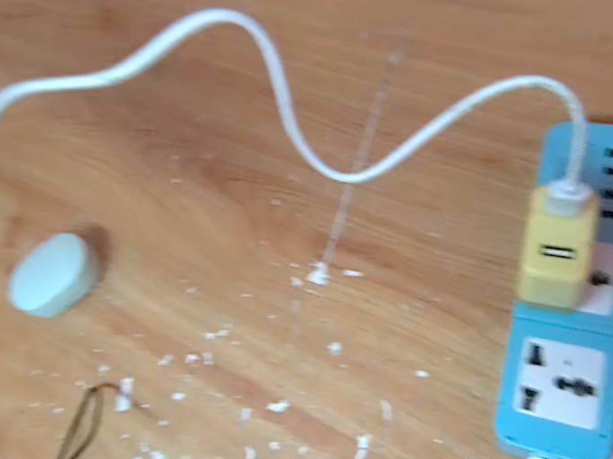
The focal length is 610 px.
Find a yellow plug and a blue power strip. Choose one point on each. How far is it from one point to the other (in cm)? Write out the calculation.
Yellow plug: pixel (557, 237), depth ≈ 27.2 cm
Blue power strip: pixel (557, 414), depth ≈ 27.3 cm
Offset across the image ≈ 7.4 cm
Depth offset = 27.3 - 27.2 = 0.1 cm
Distance = √(offset across the image² + depth offset²) = √(7.4² + 0.1²) = 7.4 cm
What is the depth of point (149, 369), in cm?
38.4
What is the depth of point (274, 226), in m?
0.390
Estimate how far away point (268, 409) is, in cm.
35.0
